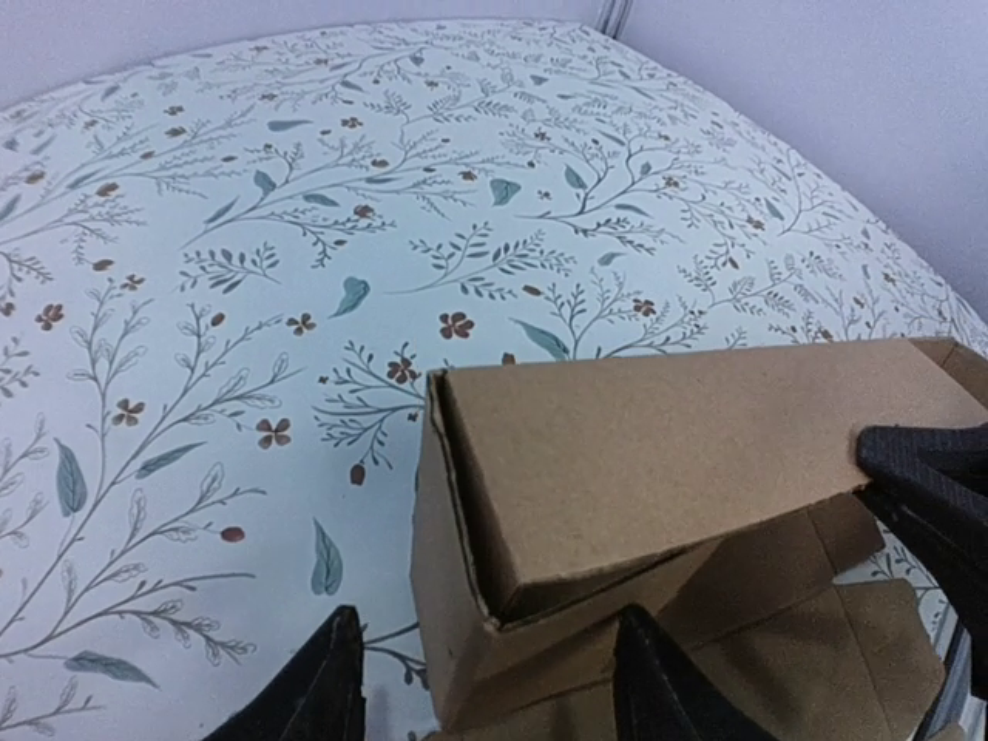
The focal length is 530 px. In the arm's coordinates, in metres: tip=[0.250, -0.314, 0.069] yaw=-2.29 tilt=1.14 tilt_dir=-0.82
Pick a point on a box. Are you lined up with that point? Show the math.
Box: at (584, 487)
Going straight down, the gripper lands at: (490, 635)
Offset right in the image ≈ 0.009 m
Offset up in the image ≈ 0.020 m
Image right, in the arm's axes = (cos(yaw), sin(yaw)) = (cos(-2.29), sin(-2.29)) = (-0.659, -0.752)
Image up, in the arm's axes = (-sin(yaw), cos(yaw)) = (0.752, -0.659)
Move = offset right × image right + offset up × image up = 0.009 × (-0.659, -0.752) + 0.020 × (0.752, -0.659) = (0.009, -0.020) m
Target = tip + move = (0.250, -0.314) + (0.009, -0.020) = (0.259, -0.334) m
Distance to move = √(0.009² + (-0.020)²) = 0.022 m
Lined up (within 0.02 m)? 0.022 ≥ 0.02, so no
